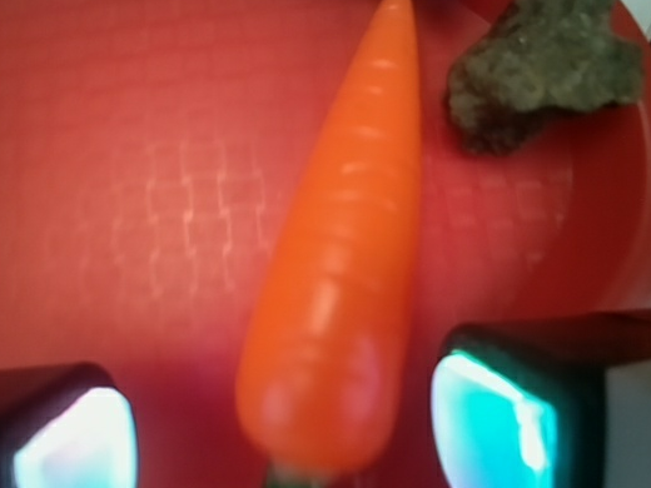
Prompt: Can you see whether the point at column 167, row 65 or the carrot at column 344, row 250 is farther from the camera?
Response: point at column 167, row 65

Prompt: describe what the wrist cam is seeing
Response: A shiny orange carrot, probably a toy, lies on a red textured surface between two dark gripper fingers with pale glowing pads, with a rough grey-green lump at the upper right.

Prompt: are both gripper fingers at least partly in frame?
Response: Yes, one shows at the lower left and the other at the lower right.

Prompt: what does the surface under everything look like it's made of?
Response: It looks like red plastic with a woven-style texture.

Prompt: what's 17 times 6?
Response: 17 times 6 is 102.

